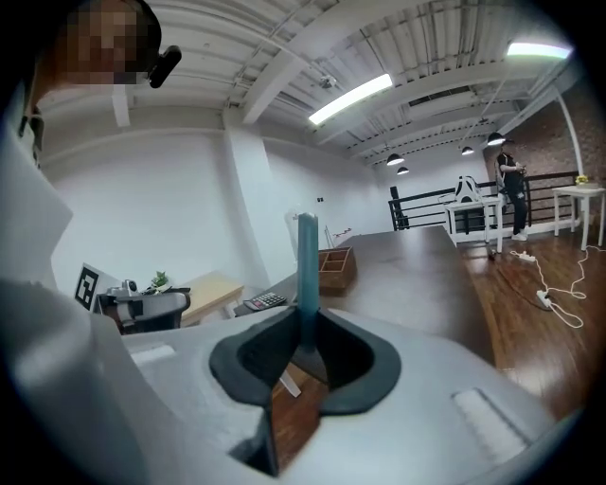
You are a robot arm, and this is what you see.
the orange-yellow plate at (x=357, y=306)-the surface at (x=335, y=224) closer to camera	No orange-yellow plate in view.
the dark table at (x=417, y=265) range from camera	0.50 m.
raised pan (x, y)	Not in frame.
